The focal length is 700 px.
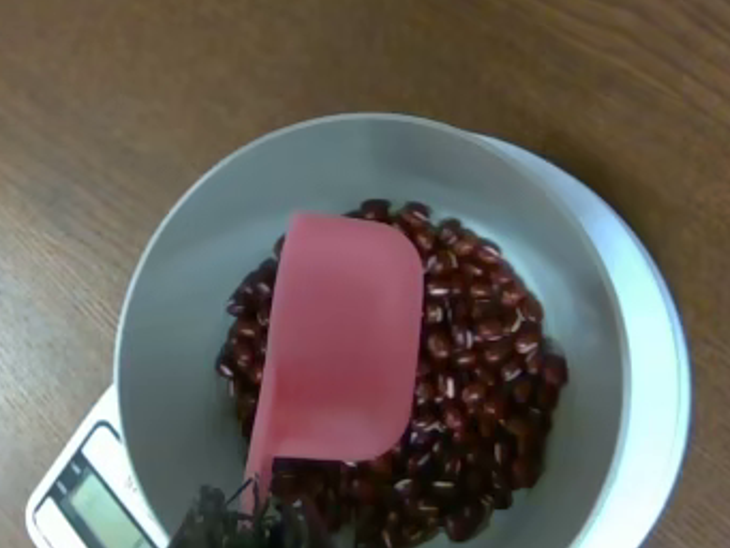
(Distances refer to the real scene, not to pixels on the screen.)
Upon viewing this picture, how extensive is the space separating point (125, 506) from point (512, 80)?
0.665 feet

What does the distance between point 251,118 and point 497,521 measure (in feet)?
0.566

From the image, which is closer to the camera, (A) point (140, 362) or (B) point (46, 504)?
(A) point (140, 362)

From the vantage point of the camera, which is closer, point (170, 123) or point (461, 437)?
point (461, 437)

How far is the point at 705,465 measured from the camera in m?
0.217

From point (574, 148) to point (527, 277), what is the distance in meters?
0.070

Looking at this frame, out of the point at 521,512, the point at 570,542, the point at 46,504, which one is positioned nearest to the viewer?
the point at 570,542

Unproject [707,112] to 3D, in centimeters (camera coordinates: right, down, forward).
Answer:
(10.5, -5.0, 23.2)

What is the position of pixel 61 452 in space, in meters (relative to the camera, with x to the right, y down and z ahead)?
(-0.125, 0.074, 0.271)

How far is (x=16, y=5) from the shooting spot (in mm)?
314

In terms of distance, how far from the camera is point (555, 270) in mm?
174

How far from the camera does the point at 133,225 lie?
0.913ft

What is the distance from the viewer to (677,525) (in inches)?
8.53

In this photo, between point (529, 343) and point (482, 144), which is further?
point (529, 343)

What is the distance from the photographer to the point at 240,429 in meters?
0.203

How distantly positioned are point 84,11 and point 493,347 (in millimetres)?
242

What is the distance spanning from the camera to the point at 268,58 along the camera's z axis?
0.901ft

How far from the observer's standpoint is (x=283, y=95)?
270mm

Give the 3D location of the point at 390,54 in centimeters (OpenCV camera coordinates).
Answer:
(0.9, -8.2, 26.2)

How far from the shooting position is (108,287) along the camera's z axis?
27.7 cm

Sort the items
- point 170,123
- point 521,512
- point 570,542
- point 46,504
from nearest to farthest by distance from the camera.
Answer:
point 570,542, point 521,512, point 46,504, point 170,123

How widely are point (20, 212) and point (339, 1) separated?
0.166m
